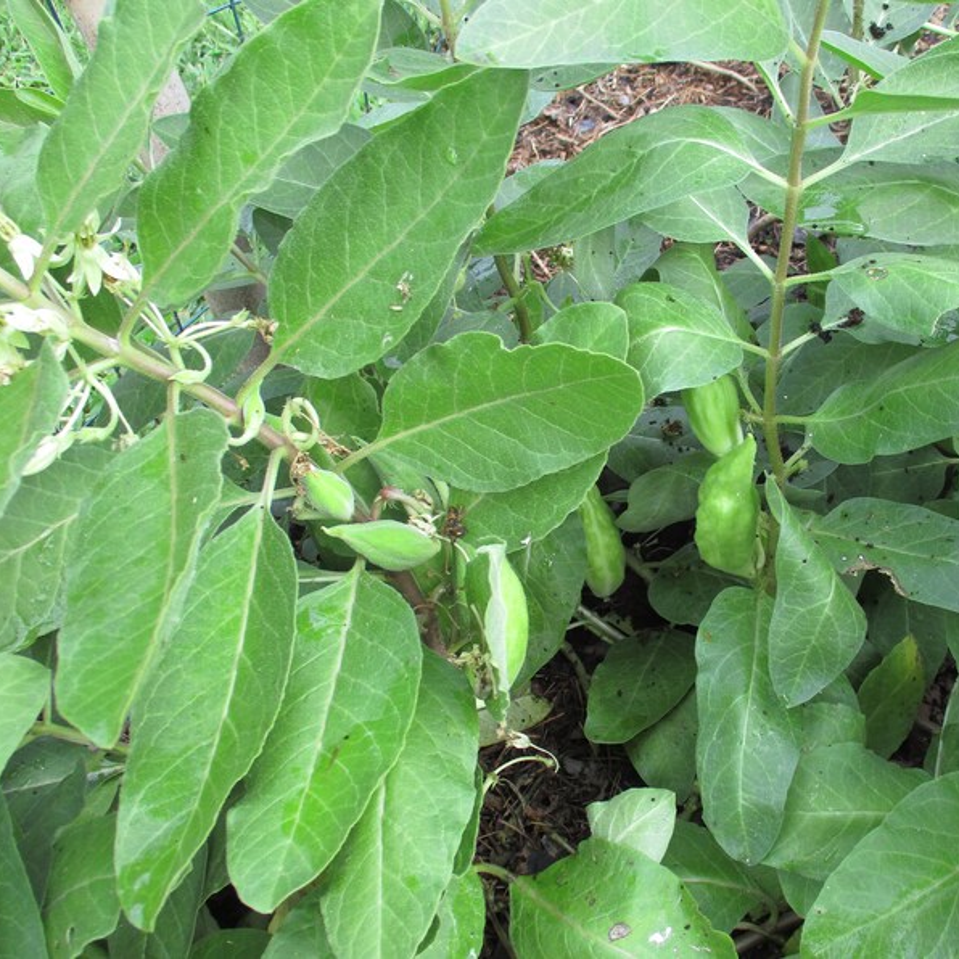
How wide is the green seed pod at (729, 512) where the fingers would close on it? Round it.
1 in
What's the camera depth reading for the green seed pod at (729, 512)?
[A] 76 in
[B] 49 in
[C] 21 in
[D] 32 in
C
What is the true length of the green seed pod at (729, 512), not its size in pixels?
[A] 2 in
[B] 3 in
A
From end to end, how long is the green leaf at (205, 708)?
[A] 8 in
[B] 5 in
B
